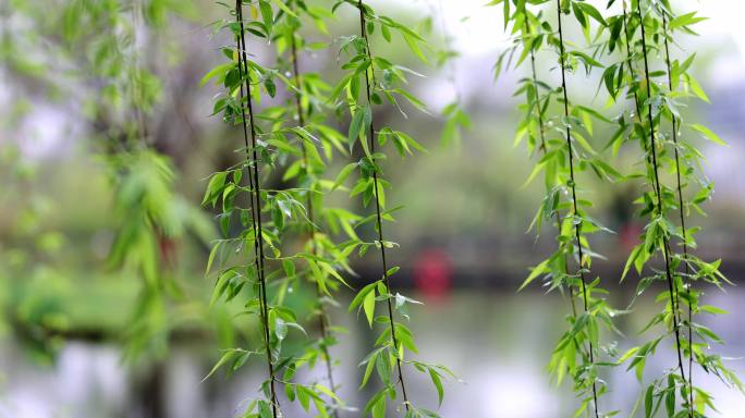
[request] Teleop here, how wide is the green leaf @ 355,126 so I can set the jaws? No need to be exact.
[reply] 0.01 m
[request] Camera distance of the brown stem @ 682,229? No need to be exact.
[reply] 1.05 m
